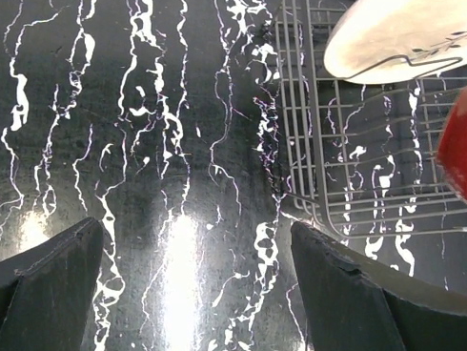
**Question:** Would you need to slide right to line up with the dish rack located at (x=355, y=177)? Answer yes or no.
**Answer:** yes

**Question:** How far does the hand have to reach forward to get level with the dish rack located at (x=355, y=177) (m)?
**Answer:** 0.189 meters

